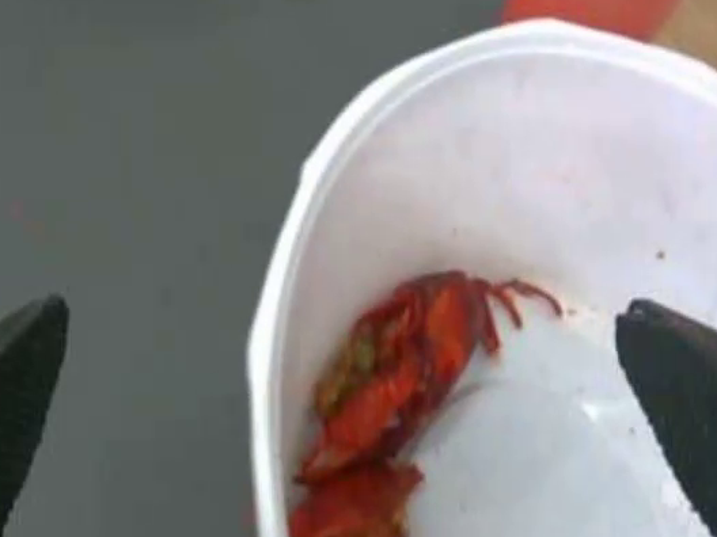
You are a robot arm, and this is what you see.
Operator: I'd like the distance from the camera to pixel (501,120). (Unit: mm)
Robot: 240 millimetres
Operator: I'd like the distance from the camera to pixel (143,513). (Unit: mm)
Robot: 218 millimetres
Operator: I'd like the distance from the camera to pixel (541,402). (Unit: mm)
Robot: 279 millimetres
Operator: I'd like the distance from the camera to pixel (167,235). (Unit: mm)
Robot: 265 millimetres
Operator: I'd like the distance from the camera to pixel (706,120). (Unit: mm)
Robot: 242 millimetres
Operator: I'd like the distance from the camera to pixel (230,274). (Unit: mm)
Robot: 265 millimetres
